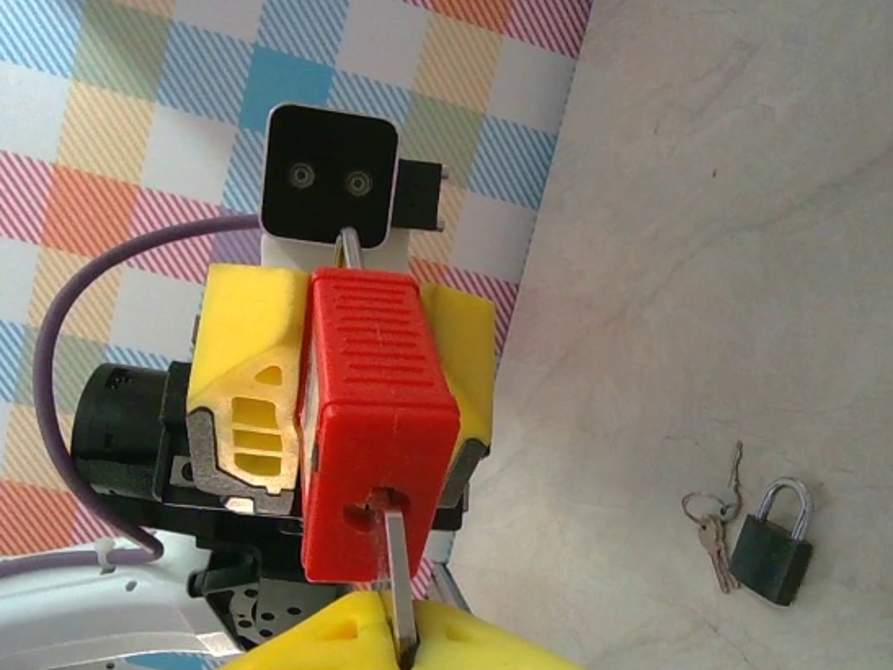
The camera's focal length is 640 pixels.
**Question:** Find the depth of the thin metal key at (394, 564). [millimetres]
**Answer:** 88

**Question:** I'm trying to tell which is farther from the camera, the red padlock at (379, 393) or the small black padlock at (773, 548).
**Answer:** small black padlock

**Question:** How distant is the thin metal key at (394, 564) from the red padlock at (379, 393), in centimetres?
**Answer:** 2.4

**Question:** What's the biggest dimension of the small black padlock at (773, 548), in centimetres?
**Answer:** 5.1

